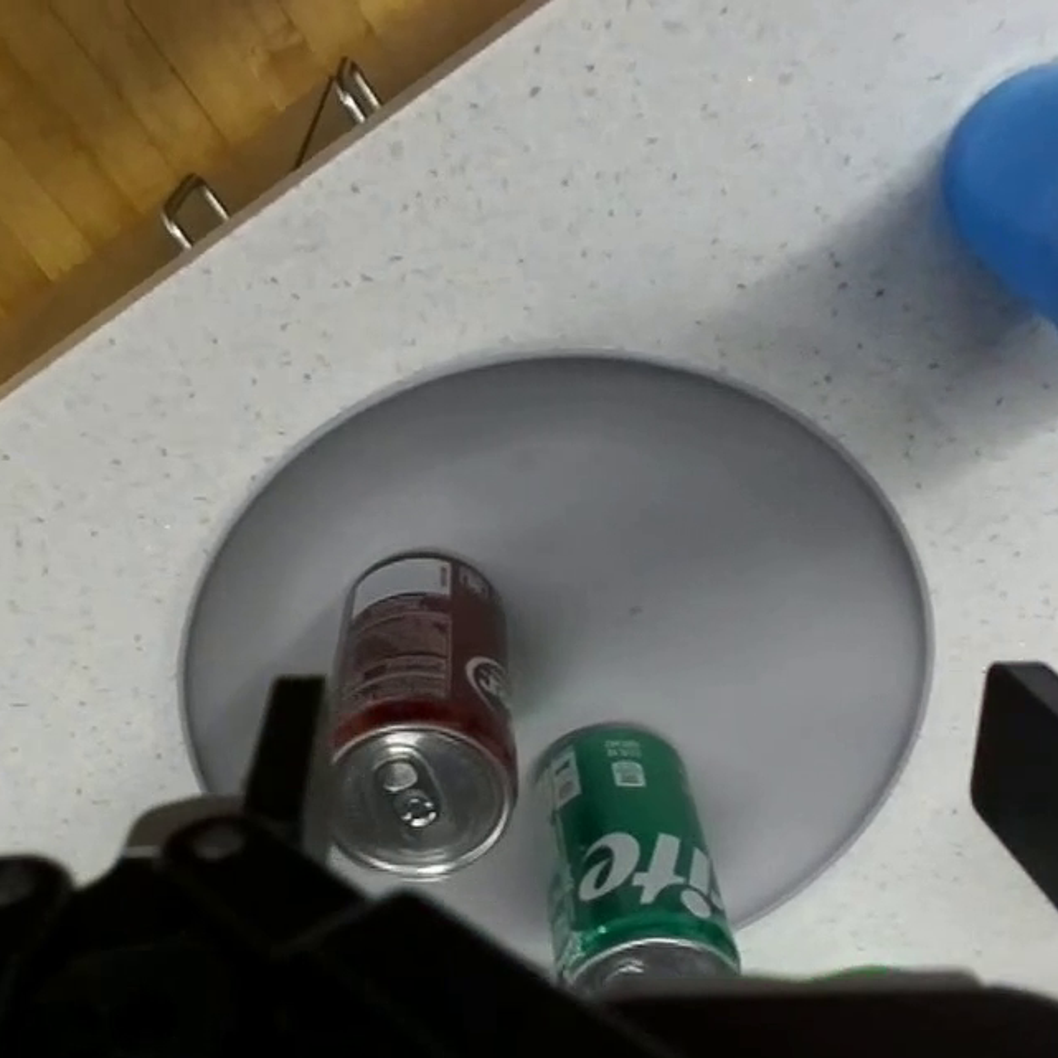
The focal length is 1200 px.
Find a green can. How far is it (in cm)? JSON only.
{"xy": [641, 926], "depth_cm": 36.1}
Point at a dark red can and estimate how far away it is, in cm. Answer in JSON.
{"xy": [421, 720], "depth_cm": 32.3}
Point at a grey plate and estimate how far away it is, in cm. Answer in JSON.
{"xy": [677, 530], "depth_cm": 40.6}
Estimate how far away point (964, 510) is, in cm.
41.0
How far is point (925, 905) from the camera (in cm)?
49.8
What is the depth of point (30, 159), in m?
1.168
